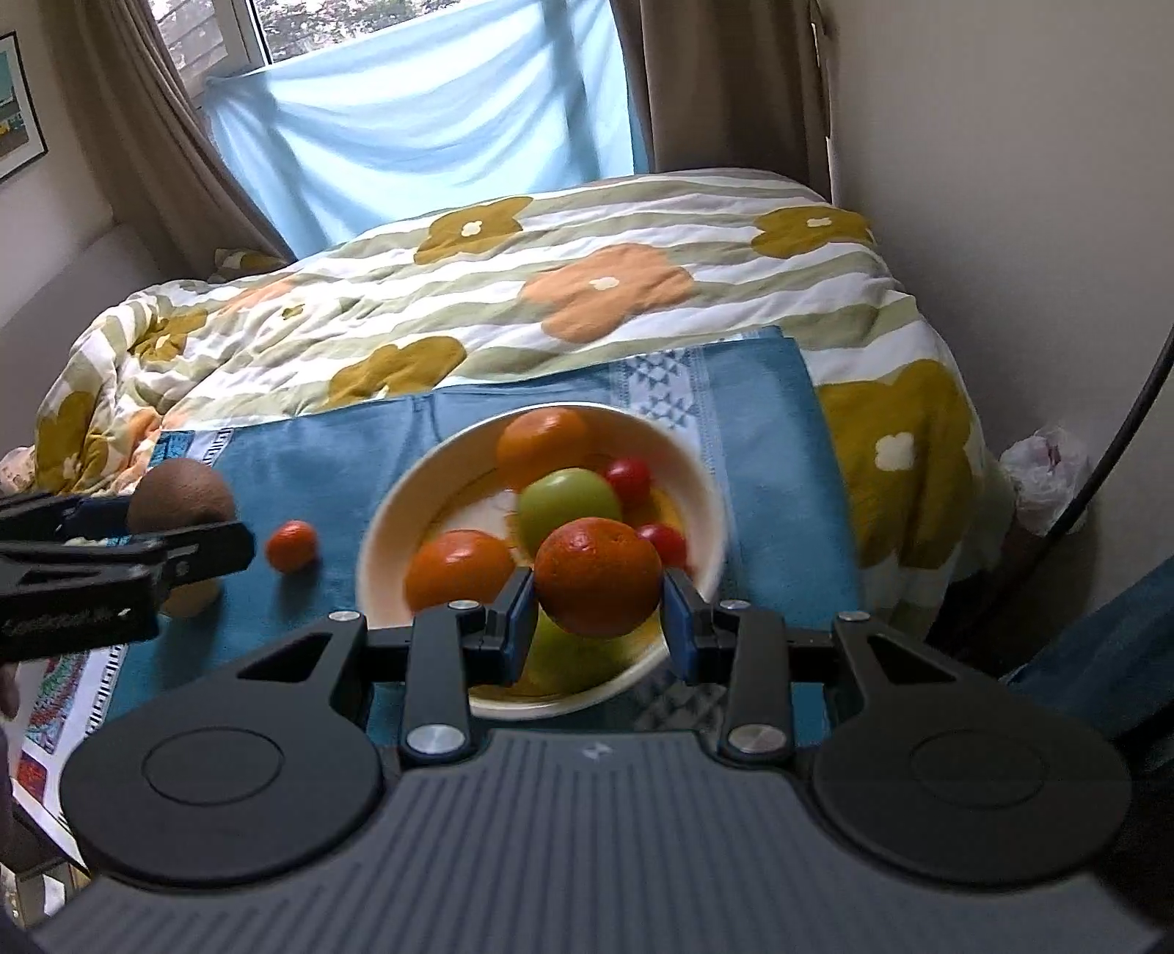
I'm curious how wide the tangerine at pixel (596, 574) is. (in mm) approx. 31 mm
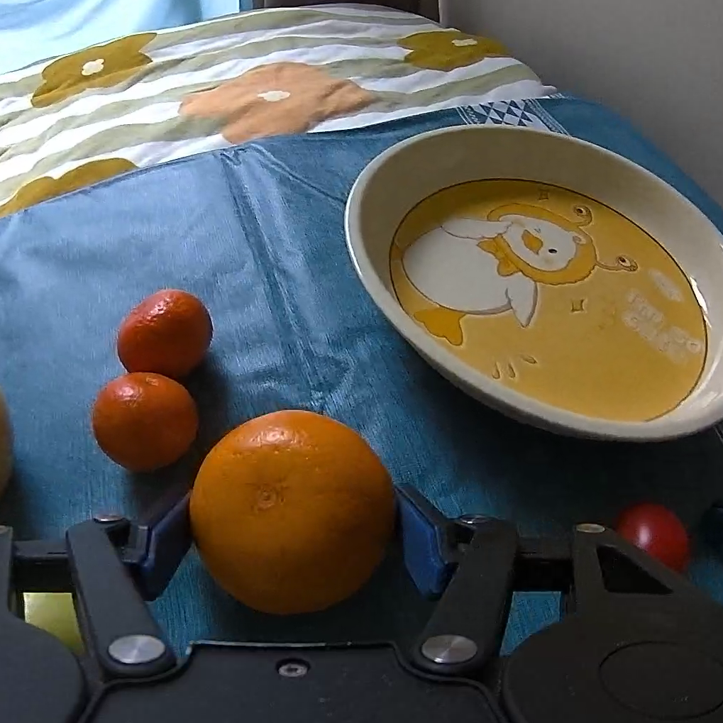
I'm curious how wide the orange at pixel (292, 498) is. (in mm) approx. 52 mm
